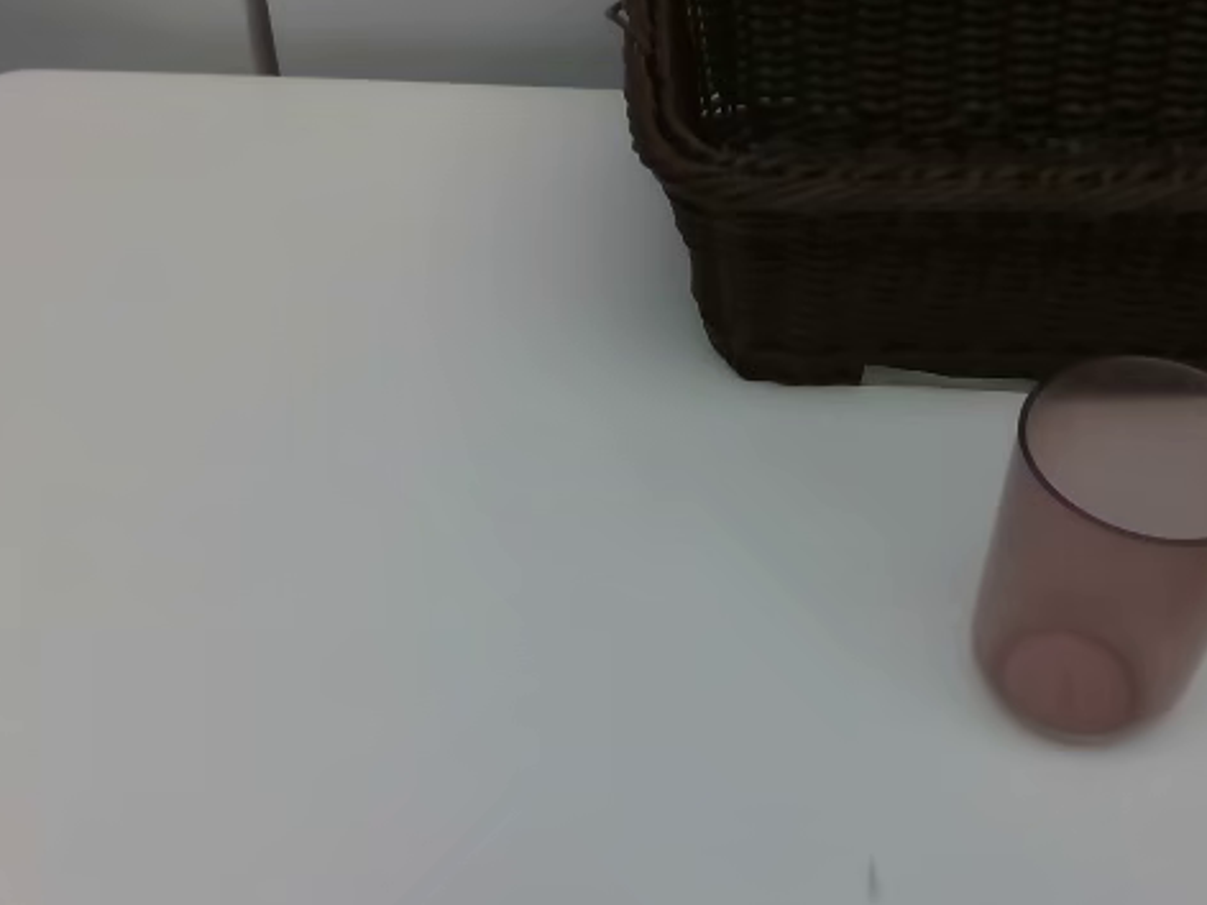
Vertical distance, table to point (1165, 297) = 50 mm.
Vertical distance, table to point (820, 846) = 0 mm.
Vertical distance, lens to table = 361 mm.
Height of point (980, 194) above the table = 97 mm.
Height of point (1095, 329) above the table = 34 mm.
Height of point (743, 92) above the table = 19 mm.
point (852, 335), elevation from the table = 28 mm.
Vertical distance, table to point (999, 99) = 18 mm.
